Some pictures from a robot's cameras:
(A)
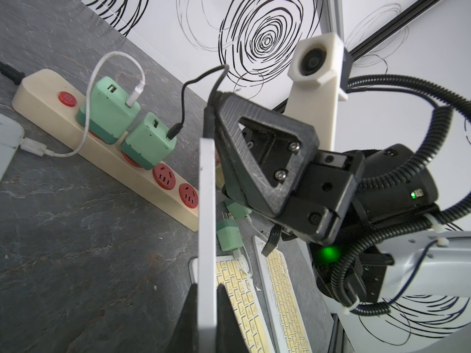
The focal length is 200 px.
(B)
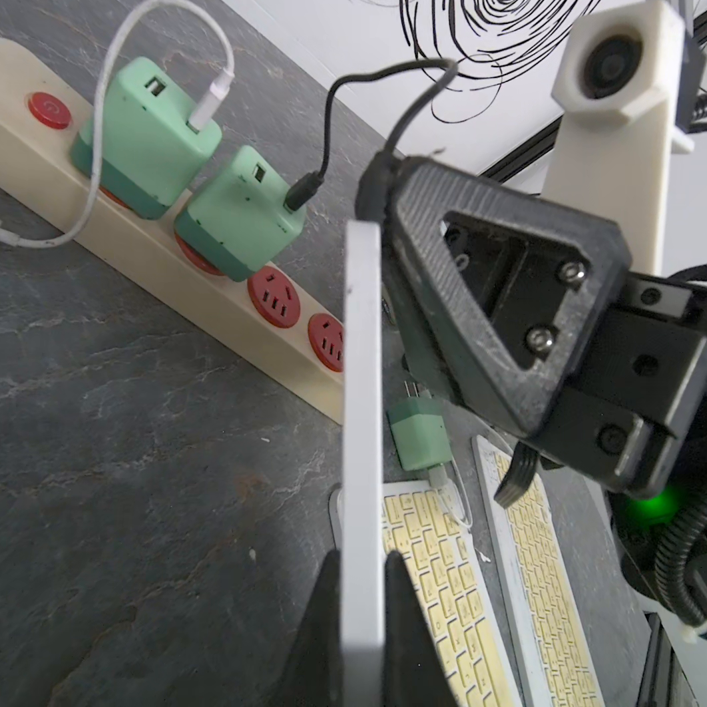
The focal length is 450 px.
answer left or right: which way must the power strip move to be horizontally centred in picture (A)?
right
